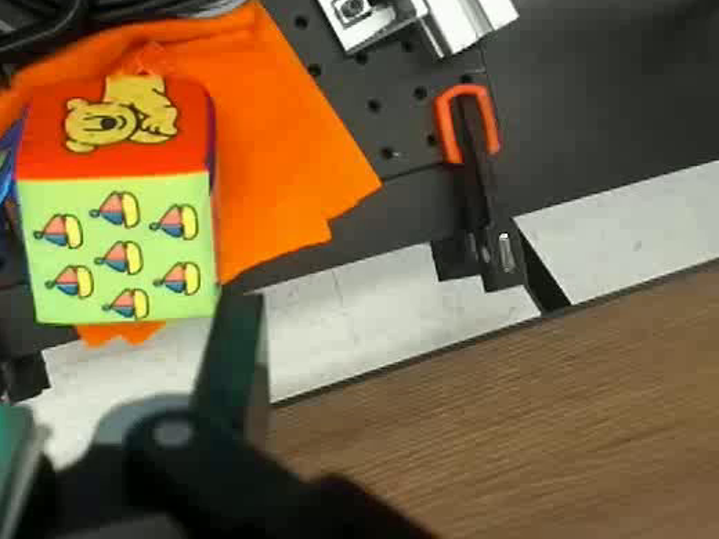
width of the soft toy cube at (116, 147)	3.1 in
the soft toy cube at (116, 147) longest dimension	4.5 in
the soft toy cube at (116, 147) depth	16.9 in
